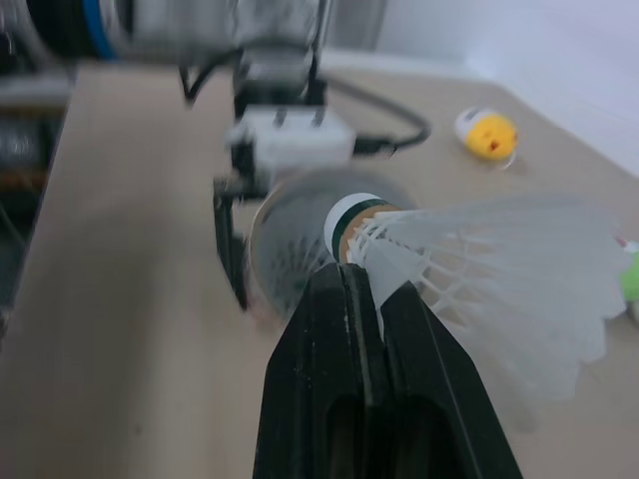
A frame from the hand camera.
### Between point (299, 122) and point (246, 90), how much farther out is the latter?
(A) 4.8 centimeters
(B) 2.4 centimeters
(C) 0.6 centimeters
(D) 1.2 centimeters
A

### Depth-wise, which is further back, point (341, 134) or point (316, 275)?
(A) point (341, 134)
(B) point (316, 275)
A

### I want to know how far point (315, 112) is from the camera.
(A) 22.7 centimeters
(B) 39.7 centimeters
A

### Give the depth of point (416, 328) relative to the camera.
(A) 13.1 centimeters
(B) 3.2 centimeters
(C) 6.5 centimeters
C

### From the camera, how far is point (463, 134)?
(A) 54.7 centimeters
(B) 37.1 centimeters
A

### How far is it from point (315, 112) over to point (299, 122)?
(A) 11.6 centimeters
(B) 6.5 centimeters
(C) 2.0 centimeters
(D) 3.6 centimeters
C

